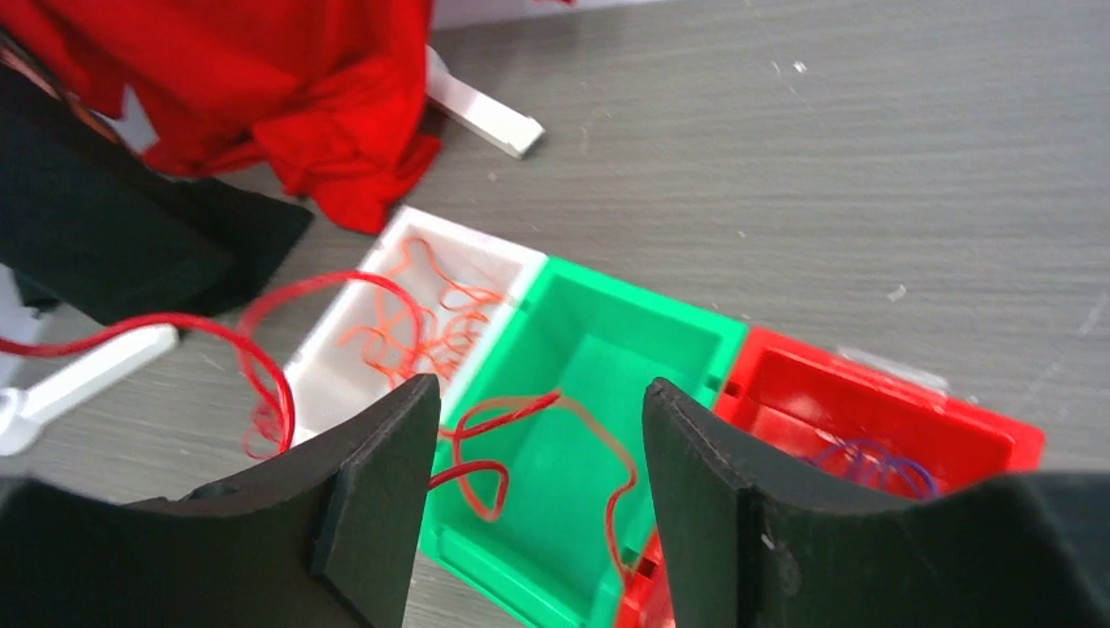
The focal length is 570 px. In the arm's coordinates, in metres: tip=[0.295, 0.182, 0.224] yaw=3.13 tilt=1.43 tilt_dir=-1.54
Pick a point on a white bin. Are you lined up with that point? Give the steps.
White bin: at (337, 385)
Going straight down, the gripper lands at: (656, 536)
Error right in the picture ≈ -0.196 m
Error up in the picture ≈ 0.100 m
Picture right, in the arm's axes = (cos(yaw), sin(yaw)) = (cos(3.13), sin(3.13)) = (-1.000, 0.012)
Picture up, in the arm's axes = (-sin(yaw), cos(yaw)) = (-0.012, -1.000)
Move = error right * picture right + error up * picture up = -0.196 * (-1.000, 0.012) + 0.100 * (-0.012, -1.000) = (0.195, -0.102) m
Target = tip + move = (0.295, 0.182) + (0.195, -0.102) = (0.490, 0.080) m
Length of the move = sqrt(0.195^2 + (-0.102)^2) = 0.220 m
Lined up (within 0.02 m)? 0.220 >= 0.02, so no
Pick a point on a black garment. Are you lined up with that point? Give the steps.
Black garment: at (128, 242)
Going straight down, the gripper lands at: (656, 536)
Error right in the picture ≈ -0.269 m
Error up in the picture ≈ 0.151 m
Picture right, in the arm's axes = (cos(yaw), sin(yaw)) = (cos(3.13), sin(3.13)) = (-1.000, 0.012)
Picture up, in the arm's axes = (-sin(yaw), cos(yaw)) = (-0.012, -1.000)
Move = error right * picture right + error up * picture up = -0.269 * (-1.000, 0.012) + 0.151 * (-0.012, -1.000) = (0.267, -0.154) m
Target = tip + move = (0.295, 0.182) + (0.267, -0.154) = (0.562, 0.028) m
Length of the move = sqrt(0.267^2 + (-0.154)^2) = 0.308 m
Lined up (within 0.02 m)? 0.308 >= 0.02, so no
